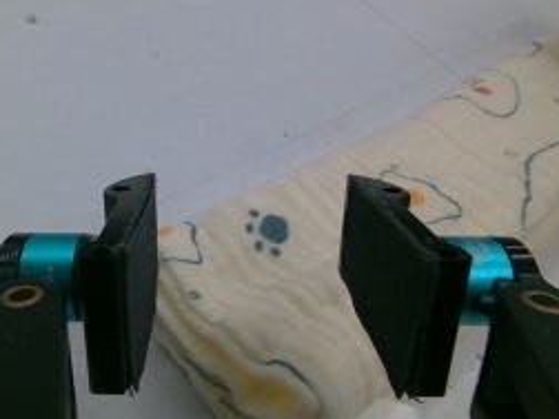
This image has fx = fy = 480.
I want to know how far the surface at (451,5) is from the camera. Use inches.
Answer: 13.5 inches
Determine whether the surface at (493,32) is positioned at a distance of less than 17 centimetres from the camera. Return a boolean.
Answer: false
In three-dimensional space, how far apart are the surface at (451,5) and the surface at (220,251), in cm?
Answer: 28.3 centimetres
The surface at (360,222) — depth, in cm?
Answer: 9.8 centimetres
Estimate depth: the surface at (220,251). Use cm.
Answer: 14.6 centimetres
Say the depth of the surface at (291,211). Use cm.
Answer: 16.4 centimetres
